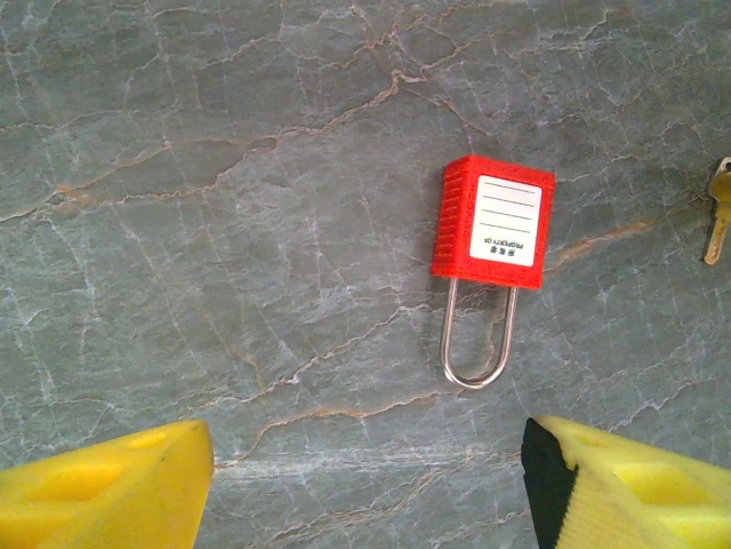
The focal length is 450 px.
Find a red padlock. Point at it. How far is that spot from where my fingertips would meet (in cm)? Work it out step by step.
Where the fingertips would meet: pixel (365, 442), depth: about 9.4 cm
Red padlock: pixel (491, 223), depth: about 16.4 cm
Ahead = object depth - fingertip depth = 16.4 - 9.4 = 7.0 cm
Right of the fingertips: about 4.7 cm
Down from the fingertips: about -5.4 cm
Distance = sqrt(ahead^2 + right^2 + down^2) = sqrt(7.0^2 + 4.7^2 + (-5.4)^2) = 10.0 cm
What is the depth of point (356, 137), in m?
0.171
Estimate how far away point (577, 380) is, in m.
0.200
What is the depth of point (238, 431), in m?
0.163
